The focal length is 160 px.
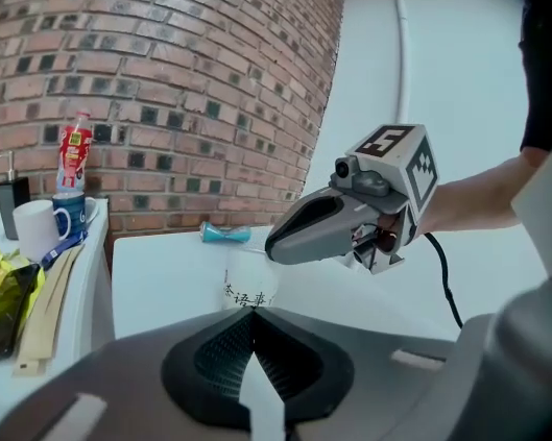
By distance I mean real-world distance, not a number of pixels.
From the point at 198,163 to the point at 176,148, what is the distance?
0.082 metres

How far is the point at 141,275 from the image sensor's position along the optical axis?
0.704ft

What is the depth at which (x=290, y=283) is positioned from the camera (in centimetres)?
35.4

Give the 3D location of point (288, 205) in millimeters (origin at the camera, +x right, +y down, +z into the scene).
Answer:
(69, -80, 866)

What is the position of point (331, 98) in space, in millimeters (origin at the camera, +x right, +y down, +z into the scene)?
(316, -662, 742)

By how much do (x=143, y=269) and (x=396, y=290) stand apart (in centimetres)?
88.0

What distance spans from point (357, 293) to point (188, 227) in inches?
22.59

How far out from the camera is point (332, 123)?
757 mm

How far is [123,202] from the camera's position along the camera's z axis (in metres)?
0.322

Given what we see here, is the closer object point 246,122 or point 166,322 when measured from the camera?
point 166,322

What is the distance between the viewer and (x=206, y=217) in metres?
0.540

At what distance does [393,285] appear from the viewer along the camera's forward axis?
23.03 inches

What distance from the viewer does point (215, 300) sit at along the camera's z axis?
235 mm

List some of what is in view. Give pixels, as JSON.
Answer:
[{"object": "white mug", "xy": [38, 227]}, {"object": "blue mug", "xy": [71, 209]}]

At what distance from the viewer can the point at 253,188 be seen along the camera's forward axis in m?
0.645

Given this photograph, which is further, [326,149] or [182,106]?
[326,149]

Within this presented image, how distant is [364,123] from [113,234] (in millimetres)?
1075

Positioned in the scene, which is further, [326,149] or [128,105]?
[326,149]
